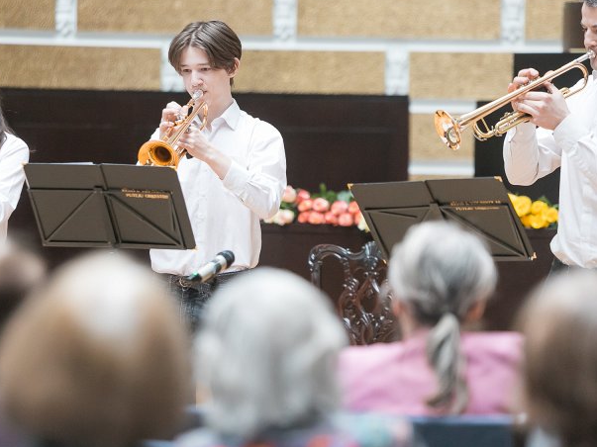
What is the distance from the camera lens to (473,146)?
561 inches

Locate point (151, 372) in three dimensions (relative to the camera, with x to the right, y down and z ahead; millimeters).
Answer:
(-184, 187, 3201)

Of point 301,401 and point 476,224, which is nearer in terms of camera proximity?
point 301,401

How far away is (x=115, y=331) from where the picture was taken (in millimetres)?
3156

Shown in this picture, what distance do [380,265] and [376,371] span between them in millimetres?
6810

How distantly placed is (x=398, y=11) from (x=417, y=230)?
10218mm

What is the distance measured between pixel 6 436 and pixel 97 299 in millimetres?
962

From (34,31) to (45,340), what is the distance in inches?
464

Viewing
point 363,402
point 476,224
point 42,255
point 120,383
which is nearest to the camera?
point 120,383

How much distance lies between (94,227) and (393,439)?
4971 millimetres

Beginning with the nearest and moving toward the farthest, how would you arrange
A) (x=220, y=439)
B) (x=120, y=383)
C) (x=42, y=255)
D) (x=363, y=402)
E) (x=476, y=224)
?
(x=120, y=383) → (x=220, y=439) → (x=363, y=402) → (x=476, y=224) → (x=42, y=255)

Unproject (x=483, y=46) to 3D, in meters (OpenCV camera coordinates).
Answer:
(1.10, -1.05, 15.21)

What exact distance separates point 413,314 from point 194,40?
450 centimetres

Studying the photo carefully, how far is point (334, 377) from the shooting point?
3.76 meters

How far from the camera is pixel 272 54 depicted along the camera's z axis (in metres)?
15.1

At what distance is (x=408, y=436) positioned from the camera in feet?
12.7

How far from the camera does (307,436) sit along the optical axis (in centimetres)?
371

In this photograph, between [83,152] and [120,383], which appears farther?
[83,152]

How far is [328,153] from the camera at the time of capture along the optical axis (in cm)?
1338

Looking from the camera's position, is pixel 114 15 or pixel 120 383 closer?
pixel 120 383

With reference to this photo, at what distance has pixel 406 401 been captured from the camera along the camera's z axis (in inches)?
193

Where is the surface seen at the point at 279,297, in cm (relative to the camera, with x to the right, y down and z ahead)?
(-3, 11, 370)

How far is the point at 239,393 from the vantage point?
3.66m
